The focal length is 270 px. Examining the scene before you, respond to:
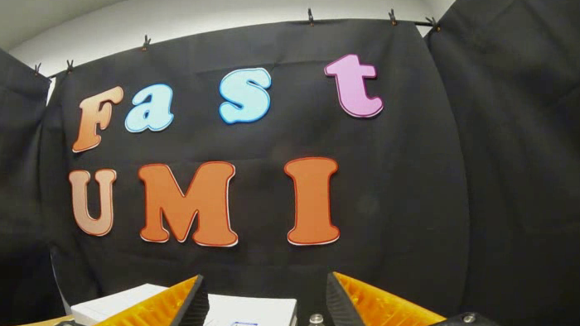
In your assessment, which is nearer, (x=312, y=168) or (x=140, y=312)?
(x=140, y=312)

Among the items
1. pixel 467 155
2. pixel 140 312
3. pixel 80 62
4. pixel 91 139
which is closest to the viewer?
pixel 140 312

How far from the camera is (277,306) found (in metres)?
0.497

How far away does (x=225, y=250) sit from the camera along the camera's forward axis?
75.2cm

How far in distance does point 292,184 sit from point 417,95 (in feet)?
1.873

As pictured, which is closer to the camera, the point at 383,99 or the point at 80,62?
the point at 383,99

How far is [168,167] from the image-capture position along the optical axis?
81.4 centimetres

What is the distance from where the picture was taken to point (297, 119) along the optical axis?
32.68 inches

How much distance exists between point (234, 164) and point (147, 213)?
1.190ft

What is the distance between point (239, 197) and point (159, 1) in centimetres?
189.2

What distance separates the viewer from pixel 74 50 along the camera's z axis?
135.9 cm

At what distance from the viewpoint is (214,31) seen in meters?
0.965

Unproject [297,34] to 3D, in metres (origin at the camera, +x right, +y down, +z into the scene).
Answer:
(0.041, -0.581, 0.937)

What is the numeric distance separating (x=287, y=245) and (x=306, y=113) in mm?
468

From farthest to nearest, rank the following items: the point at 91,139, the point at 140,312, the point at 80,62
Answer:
the point at 80,62
the point at 91,139
the point at 140,312

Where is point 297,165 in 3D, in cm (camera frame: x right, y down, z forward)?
(2.2, 0.7, 79.8)

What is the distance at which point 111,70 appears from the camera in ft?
3.122

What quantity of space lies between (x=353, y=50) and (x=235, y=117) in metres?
0.535

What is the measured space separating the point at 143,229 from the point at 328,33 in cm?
109.1

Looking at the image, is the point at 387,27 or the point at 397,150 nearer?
the point at 397,150

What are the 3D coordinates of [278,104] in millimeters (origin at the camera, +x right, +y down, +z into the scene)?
(-34, -218, 848)

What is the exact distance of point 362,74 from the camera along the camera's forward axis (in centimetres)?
86.3

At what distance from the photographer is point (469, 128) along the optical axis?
74.2cm
